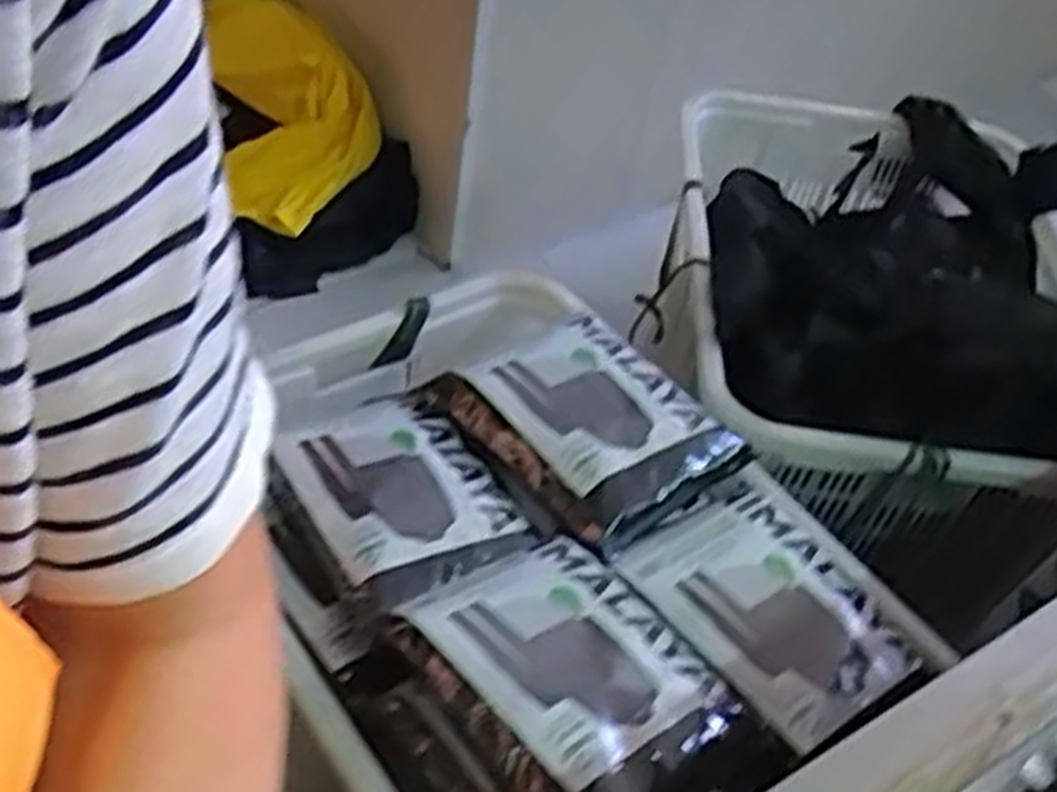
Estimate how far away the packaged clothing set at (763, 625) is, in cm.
109.0
